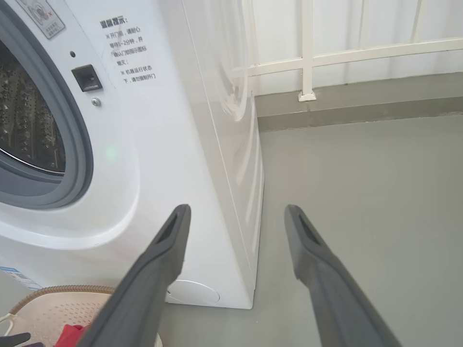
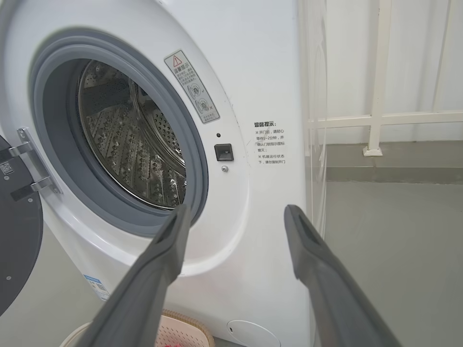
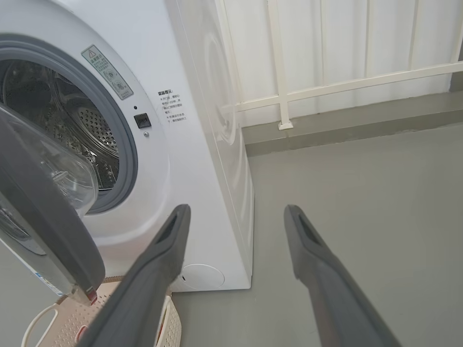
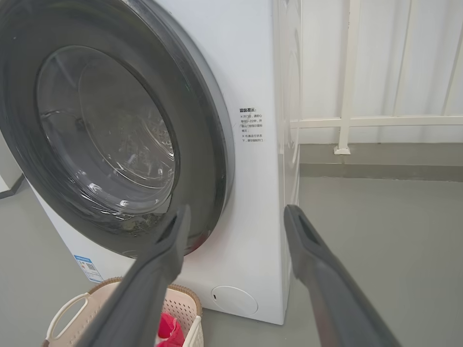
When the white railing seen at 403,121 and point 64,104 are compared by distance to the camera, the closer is point 64,104.
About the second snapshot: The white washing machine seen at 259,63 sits 20.0 cm from the camera.
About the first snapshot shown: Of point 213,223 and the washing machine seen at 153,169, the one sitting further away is point 213,223.
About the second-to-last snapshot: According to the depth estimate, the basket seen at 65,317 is 48.8 cm from the camera.
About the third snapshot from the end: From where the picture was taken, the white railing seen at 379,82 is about 78.8 cm away.
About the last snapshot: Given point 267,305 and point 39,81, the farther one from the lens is point 267,305.
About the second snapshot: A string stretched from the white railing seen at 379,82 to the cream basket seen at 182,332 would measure 91.8 cm.
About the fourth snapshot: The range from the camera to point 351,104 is 92.6 cm.
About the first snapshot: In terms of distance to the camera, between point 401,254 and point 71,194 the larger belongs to point 401,254.
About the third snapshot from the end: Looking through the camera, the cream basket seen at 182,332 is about 42.7 cm away.
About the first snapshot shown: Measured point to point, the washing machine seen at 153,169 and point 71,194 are 15.7 cm apart.
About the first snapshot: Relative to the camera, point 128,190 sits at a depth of 28.1 cm.
